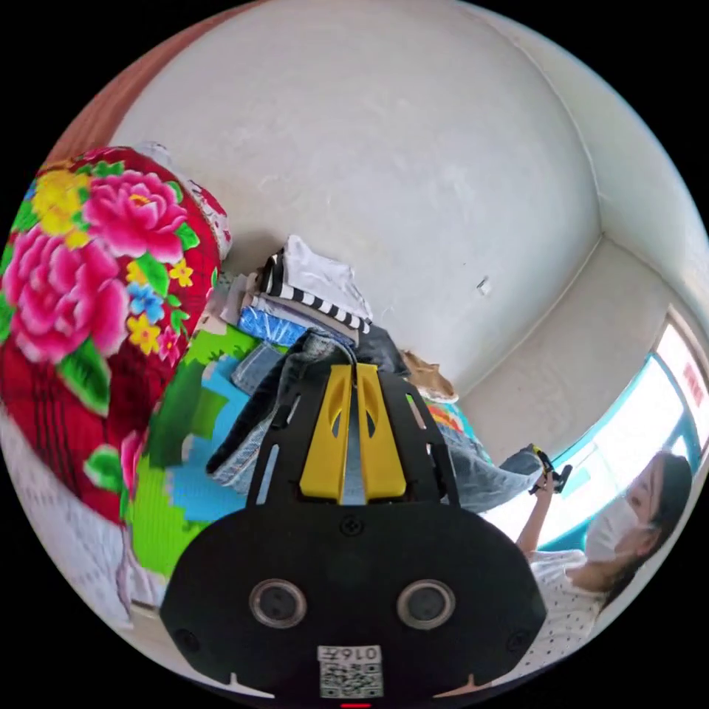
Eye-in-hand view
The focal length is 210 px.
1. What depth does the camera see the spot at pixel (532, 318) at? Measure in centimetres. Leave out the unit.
167.1
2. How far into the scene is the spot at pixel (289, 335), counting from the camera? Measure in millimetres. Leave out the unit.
689
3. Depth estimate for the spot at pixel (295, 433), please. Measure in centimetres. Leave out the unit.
7.7
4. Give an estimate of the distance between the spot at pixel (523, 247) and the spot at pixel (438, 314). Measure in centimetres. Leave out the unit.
86.7
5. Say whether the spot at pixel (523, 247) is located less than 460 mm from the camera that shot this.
no
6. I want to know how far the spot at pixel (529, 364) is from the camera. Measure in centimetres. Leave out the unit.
177.0
